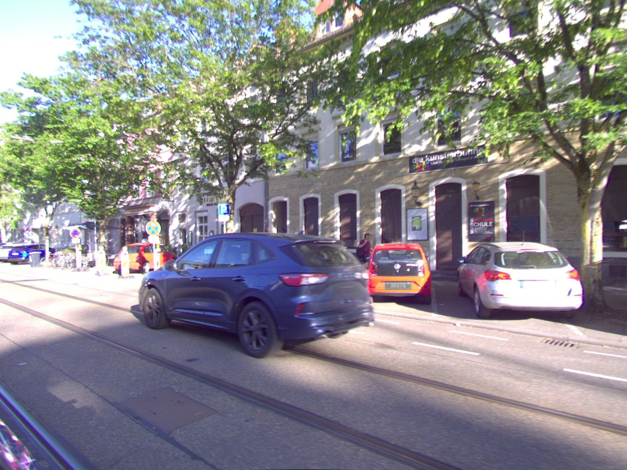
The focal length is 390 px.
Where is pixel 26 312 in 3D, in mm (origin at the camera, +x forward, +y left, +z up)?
(9064, 6751, -1775)

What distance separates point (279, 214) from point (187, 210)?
8.06 metres

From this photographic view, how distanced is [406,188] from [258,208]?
8.99m

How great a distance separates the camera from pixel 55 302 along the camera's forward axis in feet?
35.2

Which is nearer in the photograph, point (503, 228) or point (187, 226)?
point (503, 228)

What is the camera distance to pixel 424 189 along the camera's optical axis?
15.3m

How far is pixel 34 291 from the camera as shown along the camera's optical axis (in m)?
13.6

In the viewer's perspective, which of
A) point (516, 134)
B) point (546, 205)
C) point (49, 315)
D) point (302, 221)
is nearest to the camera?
point (516, 134)

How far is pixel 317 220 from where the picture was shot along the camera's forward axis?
18.6 metres

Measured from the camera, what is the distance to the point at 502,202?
13.5 m

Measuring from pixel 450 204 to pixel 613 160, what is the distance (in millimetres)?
7168

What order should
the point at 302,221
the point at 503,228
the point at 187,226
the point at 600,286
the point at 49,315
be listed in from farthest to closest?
the point at 187,226, the point at 302,221, the point at 503,228, the point at 49,315, the point at 600,286

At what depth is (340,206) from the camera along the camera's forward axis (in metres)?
18.1

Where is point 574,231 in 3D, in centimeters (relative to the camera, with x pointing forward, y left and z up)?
(1219, -803, 10)

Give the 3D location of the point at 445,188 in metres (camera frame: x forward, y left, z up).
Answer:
(14.88, -4.98, 1.72)

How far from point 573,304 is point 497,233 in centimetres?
681

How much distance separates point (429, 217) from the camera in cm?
1516

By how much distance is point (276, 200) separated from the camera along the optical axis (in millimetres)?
20608

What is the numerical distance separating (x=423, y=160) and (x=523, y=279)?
897cm

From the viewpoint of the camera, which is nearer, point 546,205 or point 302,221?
point 546,205

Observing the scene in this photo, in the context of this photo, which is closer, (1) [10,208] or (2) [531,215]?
(2) [531,215]

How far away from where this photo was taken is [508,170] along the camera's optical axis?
13.4 metres

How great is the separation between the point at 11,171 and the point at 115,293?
22.5 meters
